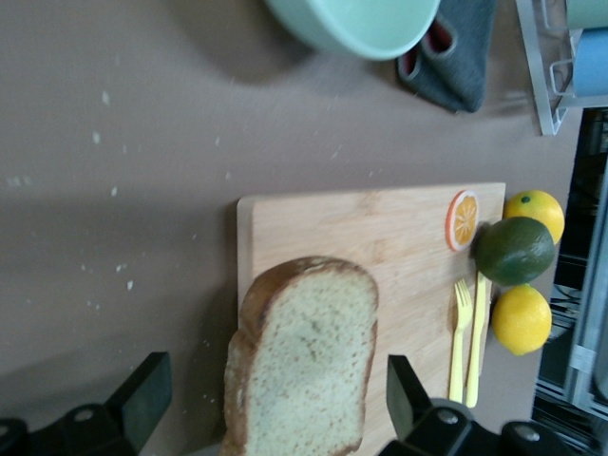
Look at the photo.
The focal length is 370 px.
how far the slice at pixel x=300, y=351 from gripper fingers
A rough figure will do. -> Around 5 centimetres.
